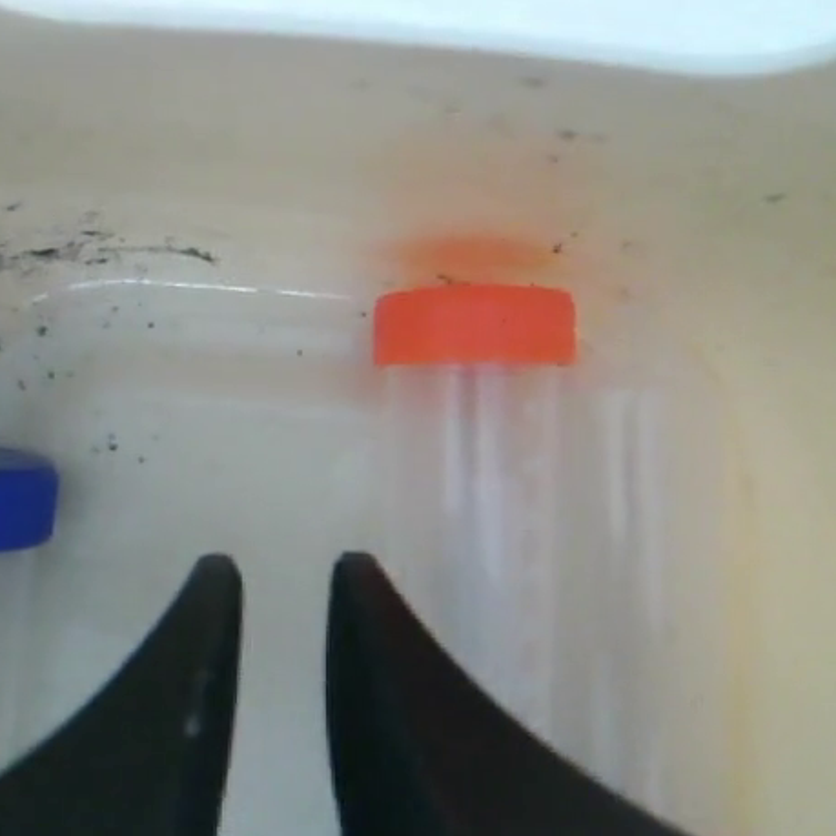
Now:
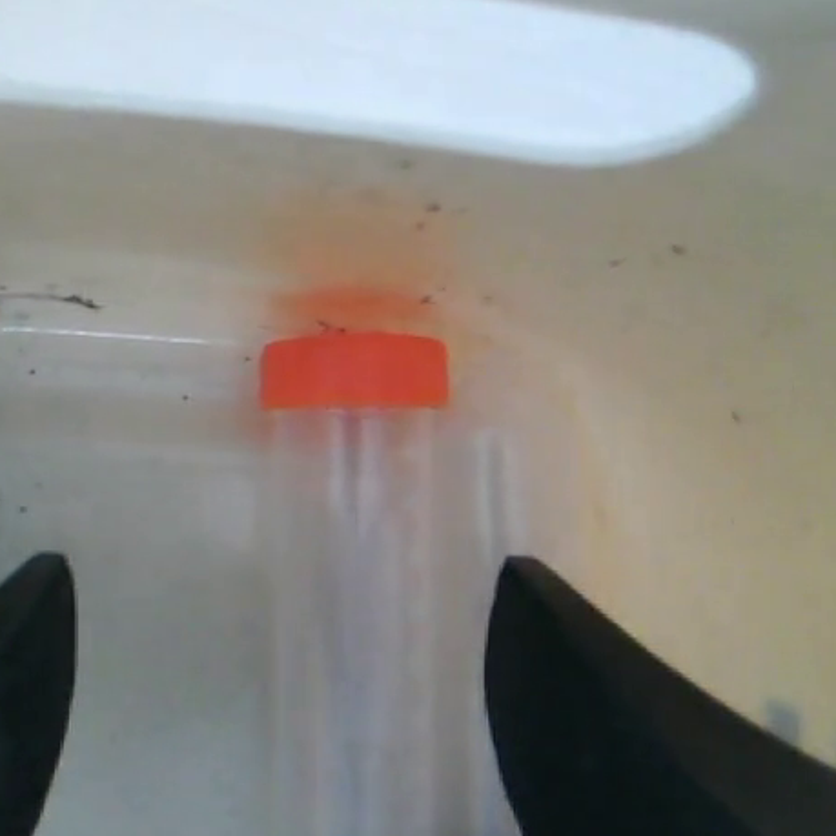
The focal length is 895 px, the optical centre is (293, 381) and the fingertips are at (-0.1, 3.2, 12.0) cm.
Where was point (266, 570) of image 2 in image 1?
[380, 530]
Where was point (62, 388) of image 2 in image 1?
[180, 341]
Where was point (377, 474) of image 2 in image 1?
[497, 434]
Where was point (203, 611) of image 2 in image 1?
[315, 568]
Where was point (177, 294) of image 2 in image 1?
[297, 245]
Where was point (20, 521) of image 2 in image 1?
[139, 472]
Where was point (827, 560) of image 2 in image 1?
out of view
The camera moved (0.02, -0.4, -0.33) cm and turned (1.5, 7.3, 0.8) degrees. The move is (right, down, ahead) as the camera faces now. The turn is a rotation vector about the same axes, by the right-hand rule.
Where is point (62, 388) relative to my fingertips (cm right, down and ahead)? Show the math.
Same point in image 1: (180, 341)
Lens distortion: small
Corrected for the turn = (180, 341) rotated by (-1.5, -7.3, -0.8) degrees = (61, 366)
Shift in y = 366 - 388 = -22 px
Pixels from centre = 366 - 381 = -15 px
Depth = (focal length × move down - pixels from centre × move ahead) / shift = (895 × (-0.4) - (-15) × (-0.33)) / (-22) = (-358 - 4.95) / (-22) = -362.95 / (-22) = 16.5 cm
Right of the camera = (x - centre x) × depth / focal length = (62 - 293) × 16.5 / 895 = -4.3 cm
Down from the camera = (y - centre y) × depth / focal length = (388 - 381) × 16.5 / 895 = 0.1 cm
Offset = (right, down, depth) - fingertips = (-4.3, 0.1, 16.5) - (-0.1, 3.2, 12.0) = (-4.2, -3.1, 4.5) cm
Is that point where the fingertips would close? no
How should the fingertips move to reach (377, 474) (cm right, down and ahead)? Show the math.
Same point in image 1: (497, 434)
Lens distortion: small
Corrected for the turn = (497, 434) rotated by (-1.5, -7.3, -0.8) degrees = (381, 454)
Shift in y = 454 - 474 = -20 px
Pixels from centre = 454 - 381 = 73 px
Depth = (focal length × move down - pixels from centre × move ahead) / shift = (895 × (-0.4) - 73 × (-0.33)) / (-20) = (-358 - (-24.09)) / (-20) = -333.91 / (-20) = 16.7 cm
Right of the camera = (x - centre x) × depth / focal length = (377 - 293) × 16.7 / 895 = 1.6 cm
Down from the camera = (y - centre y) × depth / focal length = (474 - 381) × 16.7 / 895 = 1.7 cm
Offset = (right, down, depth) - fingertips = (1.6, 1.7, 16.7) - (-0.1, 3.2, 12.0) = (1.7, -1.5, 4.7) cm
Is that point where the fingertips would close? no
